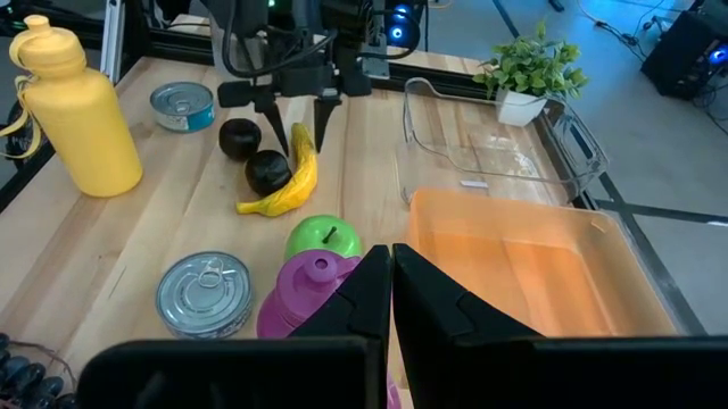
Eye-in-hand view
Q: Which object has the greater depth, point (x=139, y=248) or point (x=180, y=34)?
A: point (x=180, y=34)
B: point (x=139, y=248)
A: A
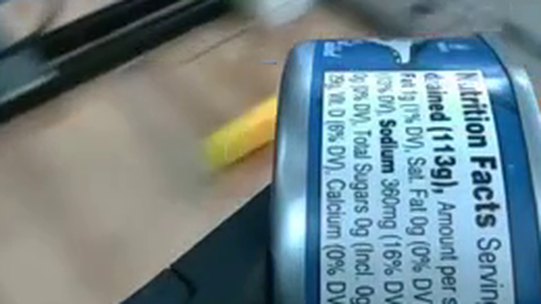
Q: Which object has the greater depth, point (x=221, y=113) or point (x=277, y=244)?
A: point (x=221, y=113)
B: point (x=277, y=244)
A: A
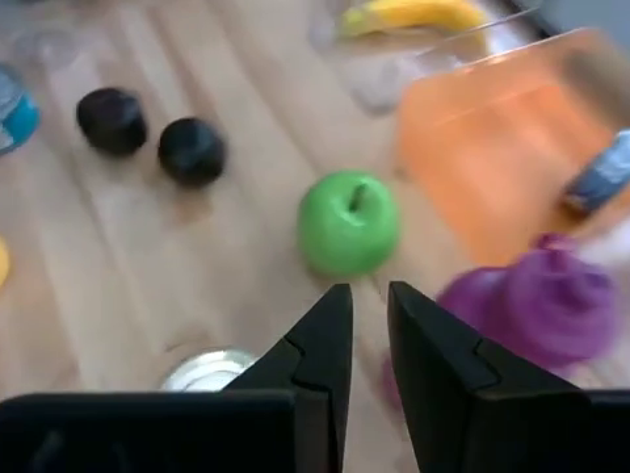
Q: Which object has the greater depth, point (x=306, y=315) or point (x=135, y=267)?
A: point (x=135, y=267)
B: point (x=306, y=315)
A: A
